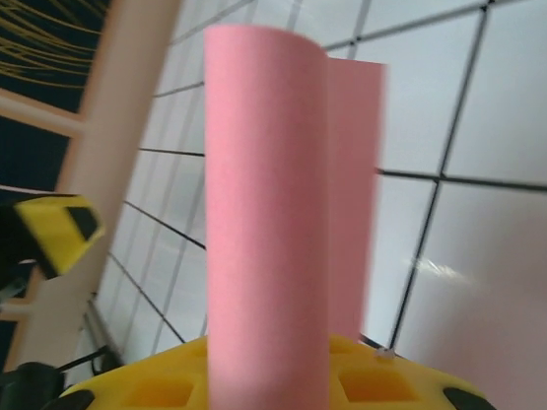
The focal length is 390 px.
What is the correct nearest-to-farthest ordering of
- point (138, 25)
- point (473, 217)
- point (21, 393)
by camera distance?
point (473, 217) → point (21, 393) → point (138, 25)

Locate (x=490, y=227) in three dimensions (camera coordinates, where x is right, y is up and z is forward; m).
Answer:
(0.104, -0.011, 0.190)

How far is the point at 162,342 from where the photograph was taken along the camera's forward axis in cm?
44.4

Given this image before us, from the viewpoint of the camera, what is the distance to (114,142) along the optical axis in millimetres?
725

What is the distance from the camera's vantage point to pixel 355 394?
0.228 feet

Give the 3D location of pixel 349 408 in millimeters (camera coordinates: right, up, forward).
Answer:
(11, -30, 58)

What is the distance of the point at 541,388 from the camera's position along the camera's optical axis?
0.159 m

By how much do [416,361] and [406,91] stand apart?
160 mm

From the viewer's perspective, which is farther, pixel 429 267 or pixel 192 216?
pixel 192 216

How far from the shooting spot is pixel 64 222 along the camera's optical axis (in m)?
0.258

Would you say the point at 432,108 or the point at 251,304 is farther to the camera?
the point at 432,108

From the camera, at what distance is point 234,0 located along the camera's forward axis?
1.697ft

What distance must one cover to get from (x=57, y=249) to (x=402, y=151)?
9.45 inches

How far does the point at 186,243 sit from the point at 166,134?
0.760 feet

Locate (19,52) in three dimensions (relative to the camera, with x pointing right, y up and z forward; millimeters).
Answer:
(-427, 256, 632)

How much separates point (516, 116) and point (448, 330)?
0.358 ft

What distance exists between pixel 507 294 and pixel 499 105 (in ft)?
0.306

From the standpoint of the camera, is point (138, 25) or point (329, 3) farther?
point (138, 25)

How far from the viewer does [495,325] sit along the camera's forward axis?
0.583 feet

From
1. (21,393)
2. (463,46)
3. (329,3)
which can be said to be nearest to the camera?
(463,46)

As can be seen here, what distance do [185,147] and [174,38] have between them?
0.943ft

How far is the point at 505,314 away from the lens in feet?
0.575

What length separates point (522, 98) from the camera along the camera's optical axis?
192mm
